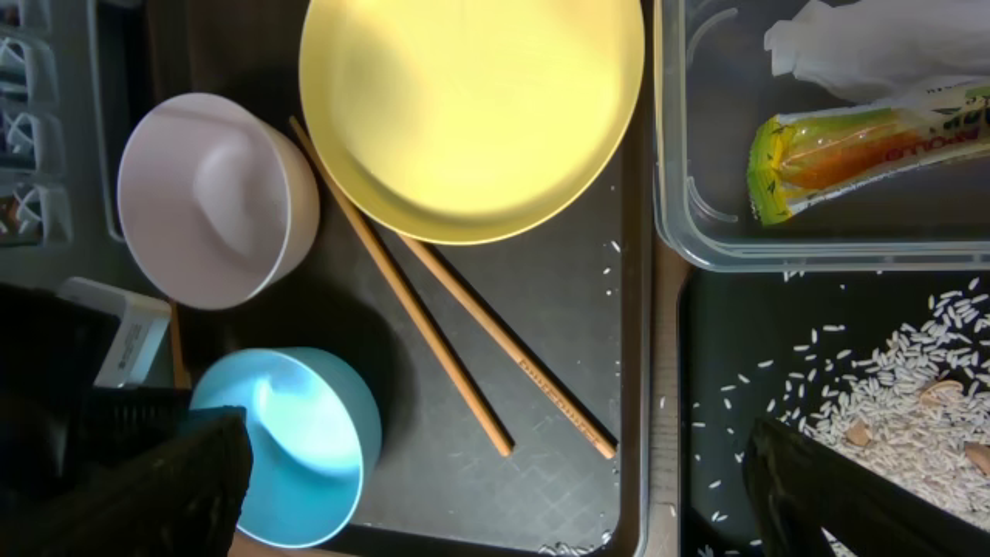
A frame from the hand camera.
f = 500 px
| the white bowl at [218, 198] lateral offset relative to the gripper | Left 179 mm. |
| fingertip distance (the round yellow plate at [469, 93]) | 224 mm. |
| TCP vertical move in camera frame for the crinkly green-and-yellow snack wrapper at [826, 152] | Up. |
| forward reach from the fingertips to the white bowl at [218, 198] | 245 mm. |
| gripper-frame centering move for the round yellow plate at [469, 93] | Left 13 mm and up 48 mm. |
